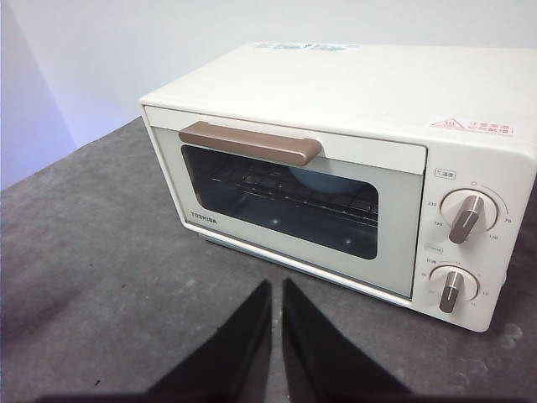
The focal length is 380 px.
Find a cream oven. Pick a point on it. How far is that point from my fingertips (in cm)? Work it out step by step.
Where the fingertips would meet: at (278, 291), depth ≈ 12.3 cm
Cream oven: at (367, 168), depth ≈ 29.5 cm
Ahead = object depth − fingertip depth = 29.5 − 12.3 = 17.2 cm
Right of the fingertips ≈ 7.1 cm
Down from the fingertips ≈ -5.5 cm
Distance = √(ahead² + right² + down²) = √(17.2² + 7.1² + (-5.5)²) = 19.4 cm
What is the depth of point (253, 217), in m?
0.422
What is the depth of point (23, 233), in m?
0.587
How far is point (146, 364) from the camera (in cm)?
37.6
